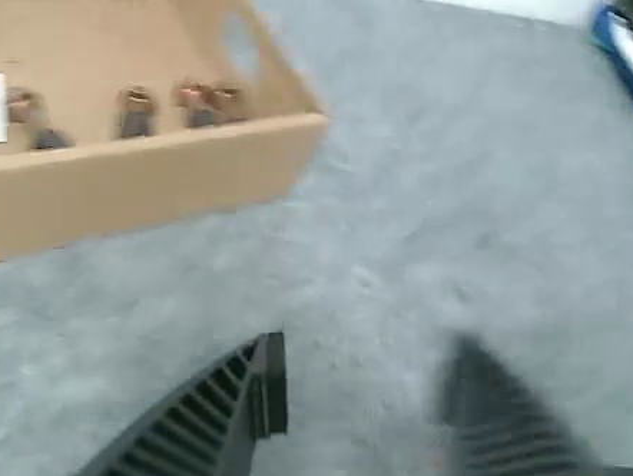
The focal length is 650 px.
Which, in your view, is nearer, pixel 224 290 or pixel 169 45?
pixel 224 290

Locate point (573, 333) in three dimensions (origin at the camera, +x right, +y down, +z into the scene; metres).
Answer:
(0.166, 0.061, 0.416)

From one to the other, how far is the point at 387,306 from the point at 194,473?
0.288 m

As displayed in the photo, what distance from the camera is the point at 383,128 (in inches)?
18.28

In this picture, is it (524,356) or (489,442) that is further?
(524,356)

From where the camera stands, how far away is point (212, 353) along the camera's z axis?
317 millimetres

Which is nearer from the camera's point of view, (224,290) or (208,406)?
(208,406)

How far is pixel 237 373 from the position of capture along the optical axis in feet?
0.386

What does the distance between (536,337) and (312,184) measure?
0.169 metres

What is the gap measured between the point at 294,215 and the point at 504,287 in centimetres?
14.6

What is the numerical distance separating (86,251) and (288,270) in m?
0.106

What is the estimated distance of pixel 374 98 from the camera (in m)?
0.480

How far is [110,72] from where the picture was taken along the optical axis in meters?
0.396

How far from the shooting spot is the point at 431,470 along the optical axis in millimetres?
324

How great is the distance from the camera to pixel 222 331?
32.5 centimetres

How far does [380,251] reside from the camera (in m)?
0.395

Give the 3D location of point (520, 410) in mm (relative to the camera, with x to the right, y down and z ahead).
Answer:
(31, 26, 97)

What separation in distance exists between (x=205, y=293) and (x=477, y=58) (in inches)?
14.16

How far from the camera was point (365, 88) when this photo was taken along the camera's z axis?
1.590ft

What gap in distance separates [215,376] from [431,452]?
0.243 meters

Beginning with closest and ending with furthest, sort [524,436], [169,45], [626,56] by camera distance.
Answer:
[524,436], [169,45], [626,56]

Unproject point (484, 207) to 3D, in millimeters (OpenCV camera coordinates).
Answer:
(119, -22, 455)

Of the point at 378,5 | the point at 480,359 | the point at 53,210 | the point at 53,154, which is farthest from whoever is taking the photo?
the point at 378,5
